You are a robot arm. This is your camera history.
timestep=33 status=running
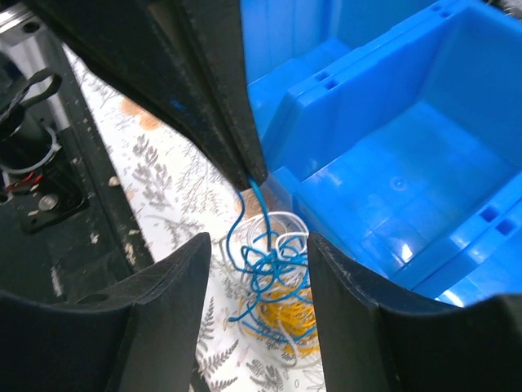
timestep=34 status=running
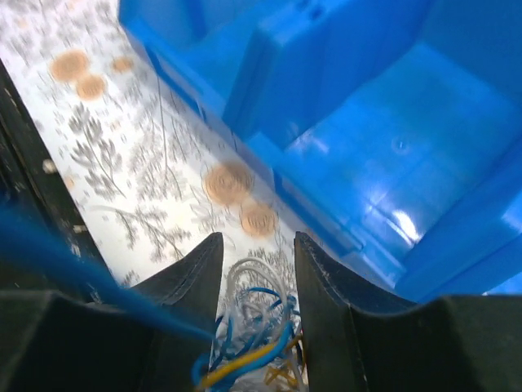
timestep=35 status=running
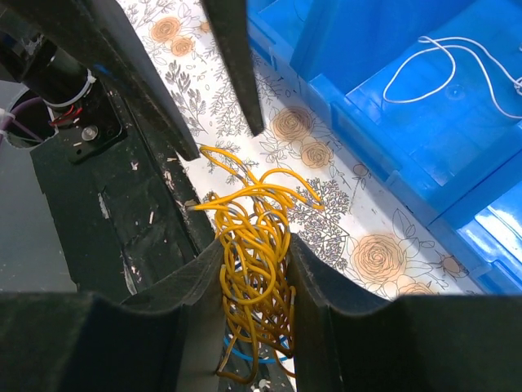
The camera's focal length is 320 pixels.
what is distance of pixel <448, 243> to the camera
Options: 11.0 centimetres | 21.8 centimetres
21.8 centimetres
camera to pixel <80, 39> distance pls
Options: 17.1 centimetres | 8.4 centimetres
8.4 centimetres
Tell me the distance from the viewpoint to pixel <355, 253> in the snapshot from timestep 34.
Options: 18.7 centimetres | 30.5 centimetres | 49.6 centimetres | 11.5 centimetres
18.7 centimetres
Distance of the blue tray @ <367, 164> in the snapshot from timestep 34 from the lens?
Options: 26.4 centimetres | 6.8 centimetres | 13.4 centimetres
26.4 centimetres
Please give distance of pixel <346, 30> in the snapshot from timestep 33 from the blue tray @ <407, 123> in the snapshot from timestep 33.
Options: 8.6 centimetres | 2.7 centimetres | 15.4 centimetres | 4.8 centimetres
15.4 centimetres
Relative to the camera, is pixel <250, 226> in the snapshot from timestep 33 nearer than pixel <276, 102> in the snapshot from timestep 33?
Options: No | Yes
Yes
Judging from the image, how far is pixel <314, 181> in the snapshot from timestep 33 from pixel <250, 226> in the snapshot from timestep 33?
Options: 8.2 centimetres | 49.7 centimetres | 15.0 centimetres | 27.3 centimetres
8.2 centimetres
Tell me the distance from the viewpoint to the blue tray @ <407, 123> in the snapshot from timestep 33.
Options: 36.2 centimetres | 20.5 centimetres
36.2 centimetres
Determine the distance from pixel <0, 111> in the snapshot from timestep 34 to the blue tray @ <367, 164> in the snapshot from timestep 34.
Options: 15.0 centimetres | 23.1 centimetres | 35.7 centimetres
35.7 centimetres
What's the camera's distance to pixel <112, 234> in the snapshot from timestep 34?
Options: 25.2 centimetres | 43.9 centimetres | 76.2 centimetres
25.2 centimetres
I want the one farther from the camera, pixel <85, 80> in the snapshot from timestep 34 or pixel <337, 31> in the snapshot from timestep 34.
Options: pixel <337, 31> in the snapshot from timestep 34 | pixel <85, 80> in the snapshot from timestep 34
pixel <85, 80> in the snapshot from timestep 34
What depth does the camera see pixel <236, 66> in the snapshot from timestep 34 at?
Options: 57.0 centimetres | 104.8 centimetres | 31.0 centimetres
31.0 centimetres
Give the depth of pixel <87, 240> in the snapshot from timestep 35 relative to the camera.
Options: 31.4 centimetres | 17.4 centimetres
31.4 centimetres
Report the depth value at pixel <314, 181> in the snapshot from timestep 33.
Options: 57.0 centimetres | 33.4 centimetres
33.4 centimetres
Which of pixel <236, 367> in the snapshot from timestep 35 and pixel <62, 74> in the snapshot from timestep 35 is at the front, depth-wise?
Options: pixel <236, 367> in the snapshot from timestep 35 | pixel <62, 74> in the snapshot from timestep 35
pixel <236, 367> in the snapshot from timestep 35
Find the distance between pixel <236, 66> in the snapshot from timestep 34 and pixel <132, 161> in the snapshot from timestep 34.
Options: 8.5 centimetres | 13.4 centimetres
13.4 centimetres
